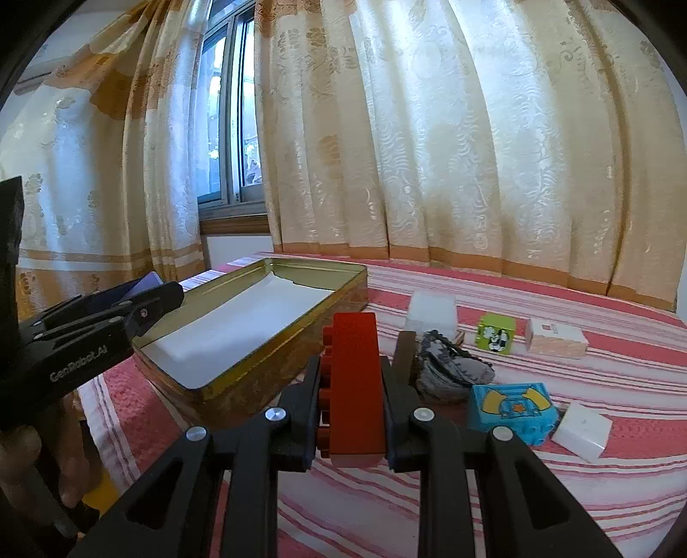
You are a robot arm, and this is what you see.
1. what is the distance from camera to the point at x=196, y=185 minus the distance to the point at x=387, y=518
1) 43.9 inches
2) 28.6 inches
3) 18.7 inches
2
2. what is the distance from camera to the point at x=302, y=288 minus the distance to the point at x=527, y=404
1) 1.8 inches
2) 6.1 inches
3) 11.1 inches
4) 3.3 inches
3
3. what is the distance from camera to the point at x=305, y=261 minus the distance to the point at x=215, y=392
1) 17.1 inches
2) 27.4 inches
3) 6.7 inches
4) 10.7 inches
4
